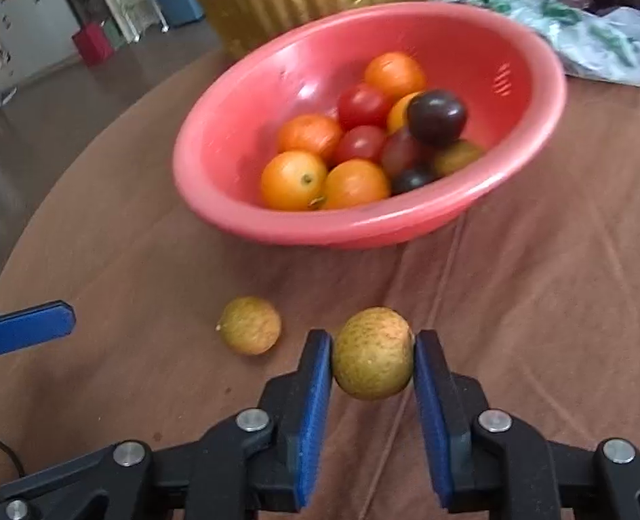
With point (x=443, y=363) as zero, what's the depth of point (x=47, y=46)?
Answer: 271.2 centimeters
How far does point (x=407, y=170) lie from the point of view of this shot?
Answer: 18.2 centimeters
What distance is point (x=70, y=19) from the camera at?
Answer: 249.8 centimeters
distance camera point (x=91, y=338)
Answer: 22.5 centimeters
